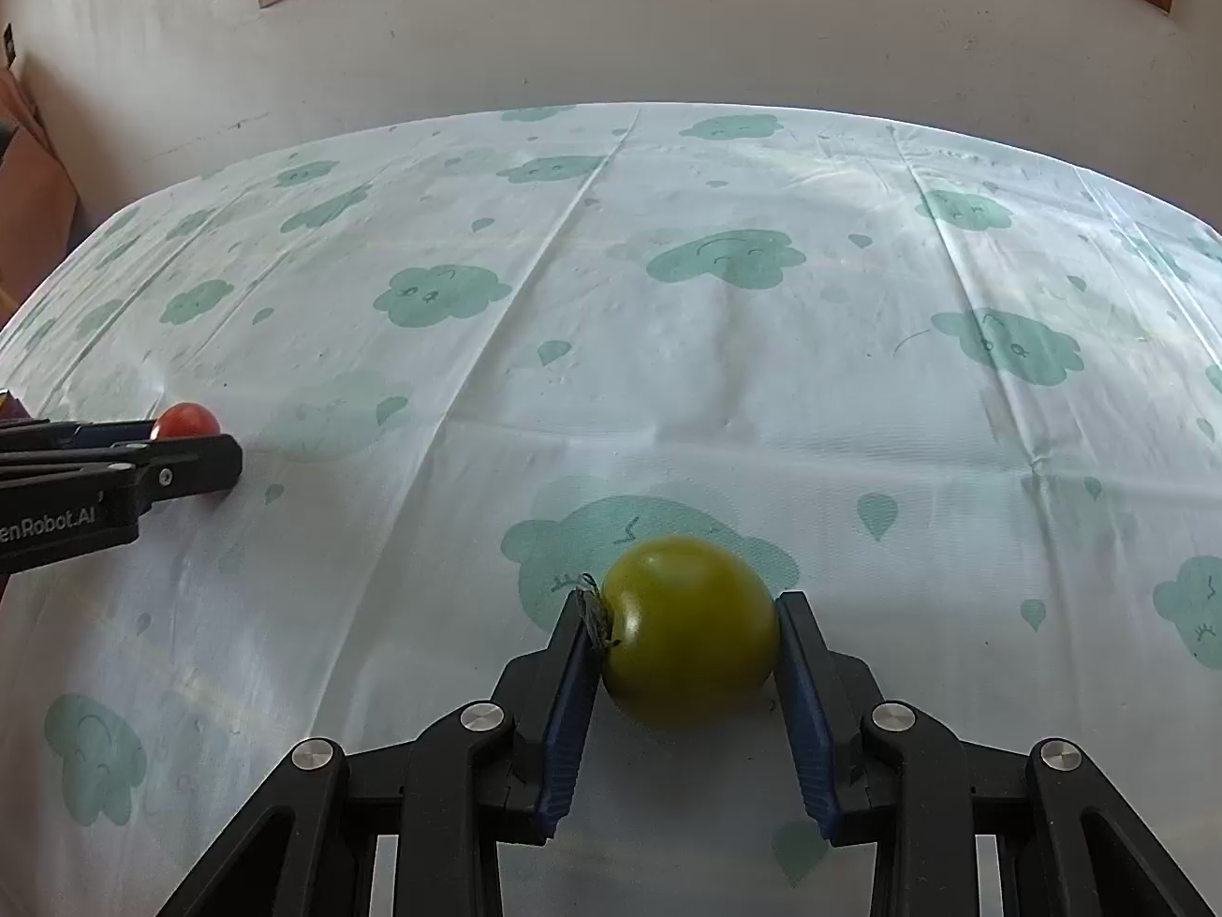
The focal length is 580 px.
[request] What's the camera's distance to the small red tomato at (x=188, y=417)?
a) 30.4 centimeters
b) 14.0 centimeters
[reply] b
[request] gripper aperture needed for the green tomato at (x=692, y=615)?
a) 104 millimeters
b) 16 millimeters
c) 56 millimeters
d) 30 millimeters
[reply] d
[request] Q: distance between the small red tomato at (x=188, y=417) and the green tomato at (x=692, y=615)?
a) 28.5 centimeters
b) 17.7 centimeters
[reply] b
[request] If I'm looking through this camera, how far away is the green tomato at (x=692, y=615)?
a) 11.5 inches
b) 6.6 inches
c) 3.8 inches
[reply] c
